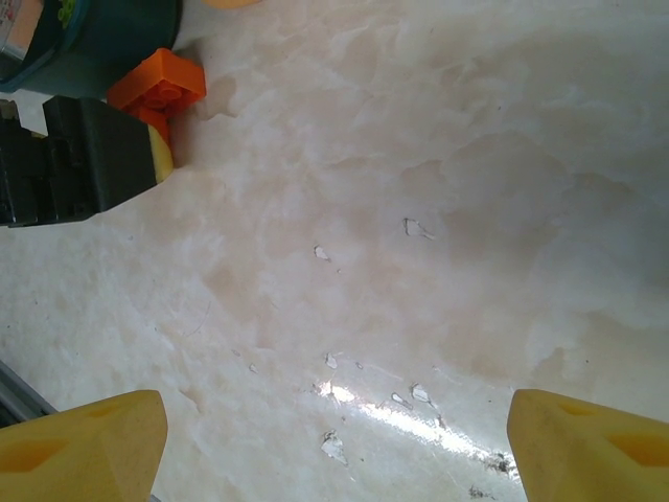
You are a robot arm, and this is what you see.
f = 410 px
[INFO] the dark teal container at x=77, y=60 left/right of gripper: Left
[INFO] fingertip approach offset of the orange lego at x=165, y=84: 20.3 centimeters
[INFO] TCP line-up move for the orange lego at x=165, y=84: 10.4 centimeters left; 5.8 centimeters up
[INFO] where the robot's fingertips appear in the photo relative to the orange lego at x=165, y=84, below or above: Below
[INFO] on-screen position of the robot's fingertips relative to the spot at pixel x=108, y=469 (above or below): Above
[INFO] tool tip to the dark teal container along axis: 21.5 centimeters
